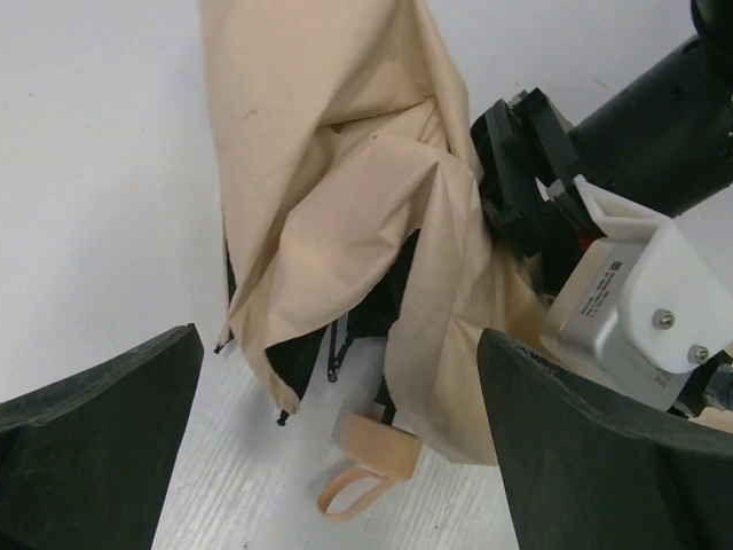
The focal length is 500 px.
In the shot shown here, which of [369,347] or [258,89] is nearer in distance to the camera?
[258,89]

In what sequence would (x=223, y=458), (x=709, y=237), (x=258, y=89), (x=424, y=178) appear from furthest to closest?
(x=709, y=237) → (x=223, y=458) → (x=258, y=89) → (x=424, y=178)

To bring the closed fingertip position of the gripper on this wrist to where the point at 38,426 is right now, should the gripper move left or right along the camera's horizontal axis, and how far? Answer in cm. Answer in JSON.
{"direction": "left", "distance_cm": 4.2}

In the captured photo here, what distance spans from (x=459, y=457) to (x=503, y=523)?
13.8cm

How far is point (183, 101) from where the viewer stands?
33.3cm

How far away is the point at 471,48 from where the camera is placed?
1.207 ft

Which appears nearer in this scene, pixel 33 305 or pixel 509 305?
pixel 509 305

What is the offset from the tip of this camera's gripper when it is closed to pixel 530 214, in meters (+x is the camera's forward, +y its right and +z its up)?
(0.035, 0.068, 0.040)

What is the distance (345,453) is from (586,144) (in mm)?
205

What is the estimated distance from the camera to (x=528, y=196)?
0.635ft

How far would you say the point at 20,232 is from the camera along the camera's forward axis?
0.299m

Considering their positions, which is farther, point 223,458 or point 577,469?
point 223,458

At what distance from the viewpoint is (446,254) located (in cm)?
14.7

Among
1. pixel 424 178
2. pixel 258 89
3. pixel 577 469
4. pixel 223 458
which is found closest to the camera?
pixel 577 469

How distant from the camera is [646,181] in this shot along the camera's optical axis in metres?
0.193

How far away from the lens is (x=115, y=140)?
0.321m

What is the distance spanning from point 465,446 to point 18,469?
0.144 meters

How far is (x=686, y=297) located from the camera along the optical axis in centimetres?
14.2

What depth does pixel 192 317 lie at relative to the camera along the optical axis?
0.298m

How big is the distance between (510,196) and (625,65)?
27.3cm

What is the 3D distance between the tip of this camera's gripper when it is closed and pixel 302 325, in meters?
0.023

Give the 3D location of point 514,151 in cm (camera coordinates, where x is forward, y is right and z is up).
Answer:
(21.0, 6.2, 5.2)

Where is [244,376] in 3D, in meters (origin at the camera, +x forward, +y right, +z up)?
(0.293, -0.073, -0.060)

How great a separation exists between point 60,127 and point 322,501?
0.288 meters

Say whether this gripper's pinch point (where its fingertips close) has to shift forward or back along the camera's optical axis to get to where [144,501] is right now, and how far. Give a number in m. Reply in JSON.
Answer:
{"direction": "back", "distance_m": 0.040}

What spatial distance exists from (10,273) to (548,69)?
38.9 centimetres

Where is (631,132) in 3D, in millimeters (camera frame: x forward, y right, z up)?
(192, 101, 55)
